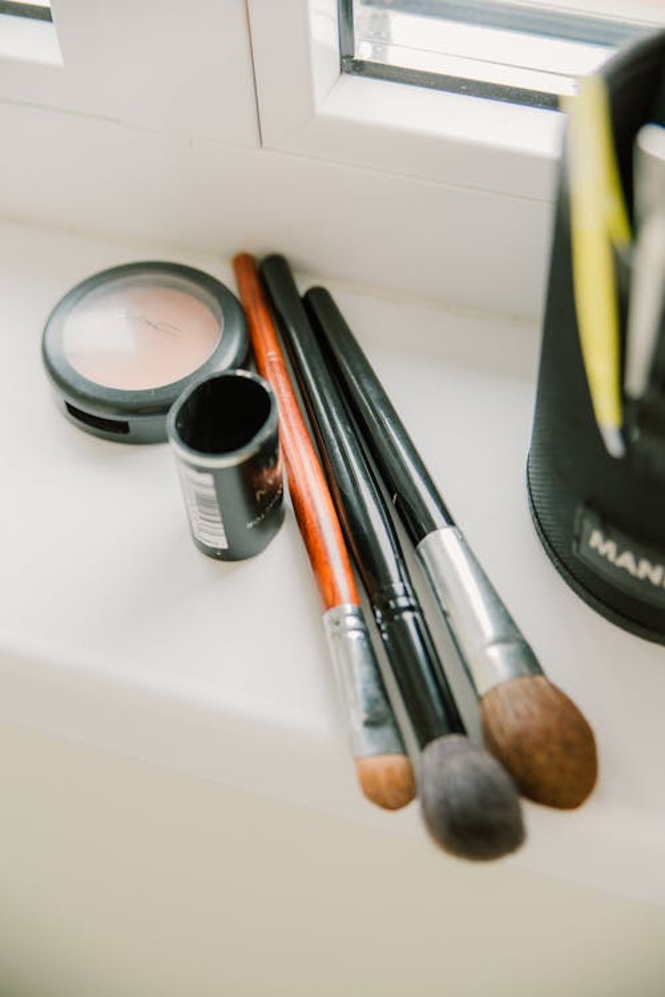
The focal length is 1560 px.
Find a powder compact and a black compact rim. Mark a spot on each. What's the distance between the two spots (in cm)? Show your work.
Powder compact: pixel (138, 344), depth ~ 45.4 cm
Black compact rim: pixel (140, 396), depth ~ 43.2 cm
Difference across the image ~ 1.7 cm
Depth difference = 45.4 - 43.2 = 2.2 cm
Distance = sqrt(difference across the image**2 + depth difference**2) = sqrt(1.7**2 + 2.2**2) = 2.8 cm
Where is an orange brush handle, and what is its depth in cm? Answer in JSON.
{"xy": [297, 449], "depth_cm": 41.6}
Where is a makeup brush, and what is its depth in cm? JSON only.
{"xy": [403, 633], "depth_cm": 38.0}
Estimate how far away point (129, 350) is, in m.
0.452
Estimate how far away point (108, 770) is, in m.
0.432
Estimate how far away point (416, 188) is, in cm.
43.9
